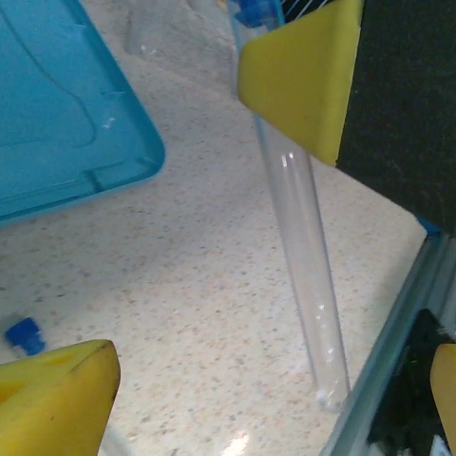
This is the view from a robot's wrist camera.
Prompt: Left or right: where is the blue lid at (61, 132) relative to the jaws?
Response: left

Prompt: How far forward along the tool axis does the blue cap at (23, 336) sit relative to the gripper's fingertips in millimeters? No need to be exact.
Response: 86

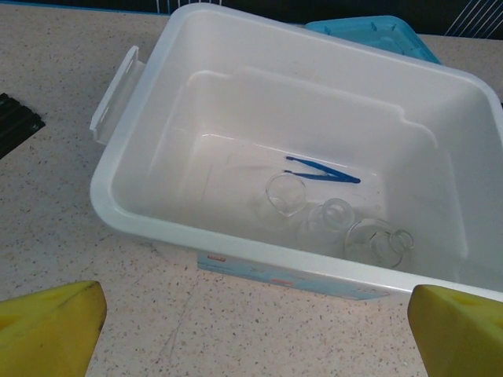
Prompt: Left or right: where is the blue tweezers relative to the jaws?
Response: right

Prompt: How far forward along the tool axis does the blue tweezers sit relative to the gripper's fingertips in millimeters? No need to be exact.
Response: 327

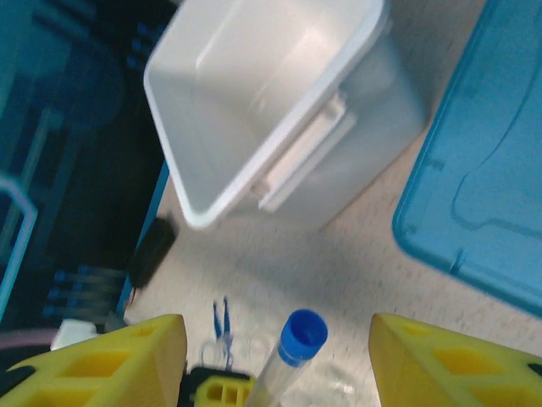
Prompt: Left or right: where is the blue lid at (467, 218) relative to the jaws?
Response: right

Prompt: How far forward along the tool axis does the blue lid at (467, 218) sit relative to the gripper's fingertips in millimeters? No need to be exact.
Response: 193

